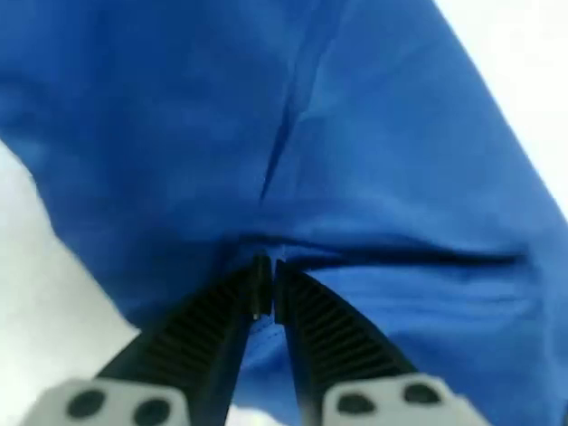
1. Please compute the straight-line distance between pixel (49, 365) and pixel (191, 278). Report lengths in centimetres.
6.1 cm
2. How far away from the viewer does pixel (191, 278) sit (centimetres)?
13.9 cm
3. Where along the depth axis is pixel (245, 70), counting from the camera (centimetres)?
12.7 cm
4. How far does pixel (246, 40) lie from the point of view of this shot (centimetres)?
12.4 cm
5. Estimate the distance that separates pixel (246, 40) and pixel (245, 70). Report lengths in centimetres.
0.8 cm
